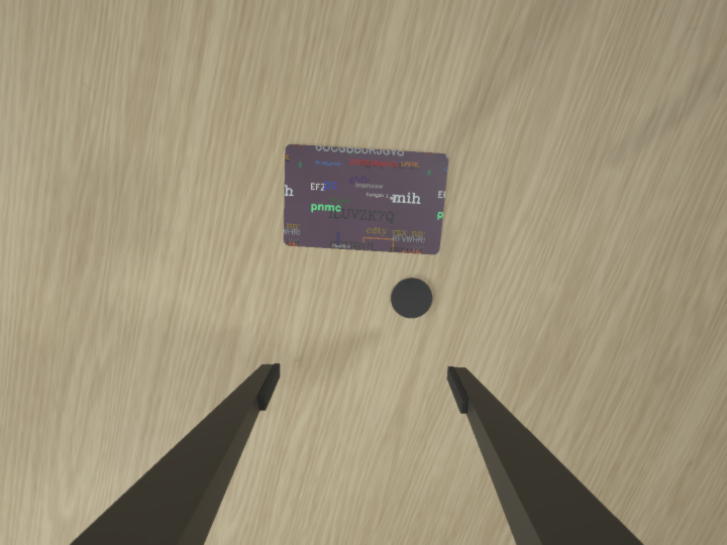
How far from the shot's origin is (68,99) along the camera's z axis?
0.721 ft

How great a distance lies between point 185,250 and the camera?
236mm

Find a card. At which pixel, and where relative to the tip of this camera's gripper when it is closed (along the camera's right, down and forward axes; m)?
[364, 199], offset (0.000, -0.079, 0.055)

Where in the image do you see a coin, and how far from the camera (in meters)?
(411, 298), 0.238 meters

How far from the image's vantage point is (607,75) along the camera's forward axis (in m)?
0.214

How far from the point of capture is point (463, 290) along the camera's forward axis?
0.239 m

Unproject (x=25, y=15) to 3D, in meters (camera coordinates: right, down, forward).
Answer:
(-0.168, -0.128, 0.212)

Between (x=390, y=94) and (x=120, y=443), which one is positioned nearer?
(x=390, y=94)

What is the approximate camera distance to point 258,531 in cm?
27.6

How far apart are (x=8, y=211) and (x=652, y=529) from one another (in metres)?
0.430

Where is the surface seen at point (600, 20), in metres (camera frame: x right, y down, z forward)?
(0.116, -0.124, 0.208)

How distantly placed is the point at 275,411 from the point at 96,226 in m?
0.146

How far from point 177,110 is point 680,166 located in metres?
0.264

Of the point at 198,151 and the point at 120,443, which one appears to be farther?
the point at 120,443

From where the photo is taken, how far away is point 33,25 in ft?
0.697

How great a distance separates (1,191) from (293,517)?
0.256 m

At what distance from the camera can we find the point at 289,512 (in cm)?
27.3

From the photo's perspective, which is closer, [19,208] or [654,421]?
[19,208]

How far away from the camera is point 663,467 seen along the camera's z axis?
262 millimetres
